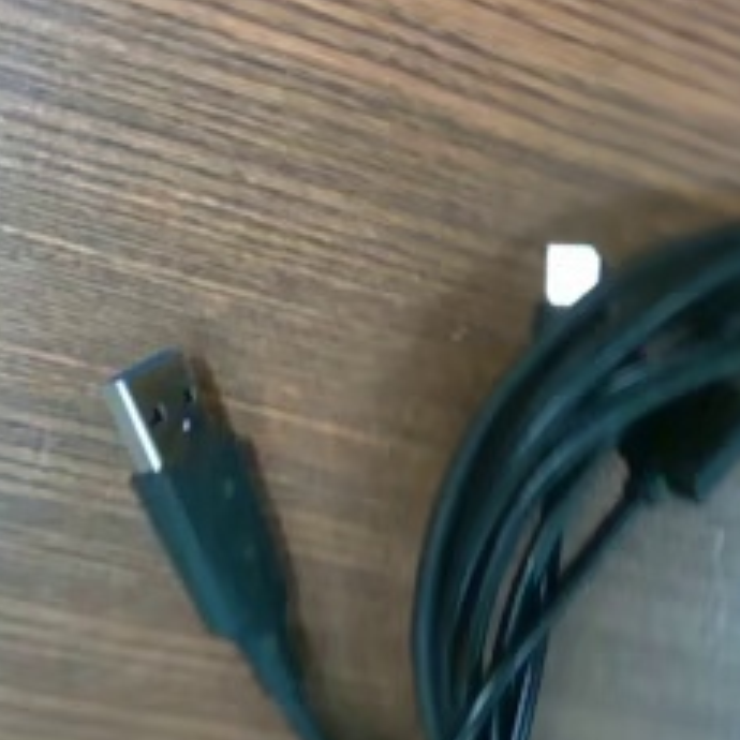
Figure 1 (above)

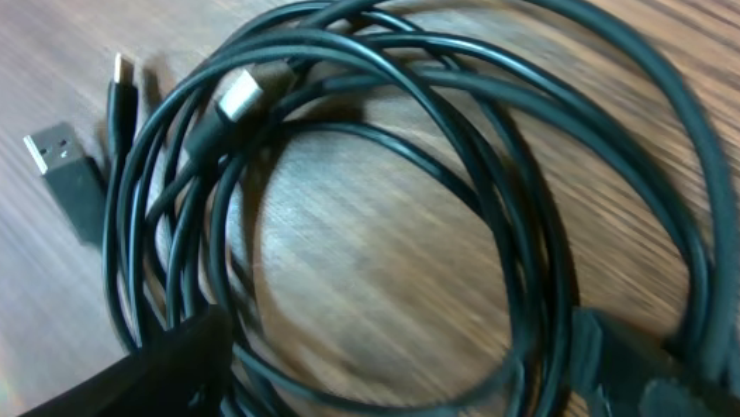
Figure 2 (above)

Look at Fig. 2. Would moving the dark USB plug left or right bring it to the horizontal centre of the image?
right
